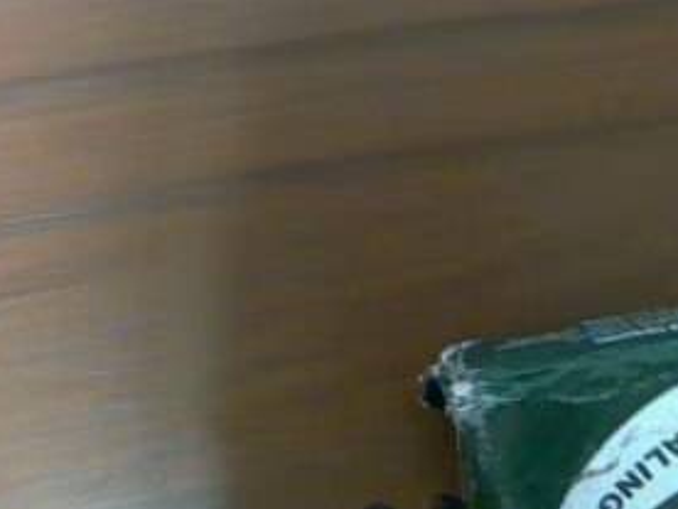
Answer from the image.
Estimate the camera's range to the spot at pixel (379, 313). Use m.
0.116 m

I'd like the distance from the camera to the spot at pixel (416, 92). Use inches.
4.6 in

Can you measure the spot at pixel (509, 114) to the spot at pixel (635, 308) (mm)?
34 mm

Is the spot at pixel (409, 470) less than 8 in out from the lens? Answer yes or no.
yes

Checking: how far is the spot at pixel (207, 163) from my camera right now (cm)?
11.7 cm

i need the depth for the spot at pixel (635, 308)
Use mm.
115 mm

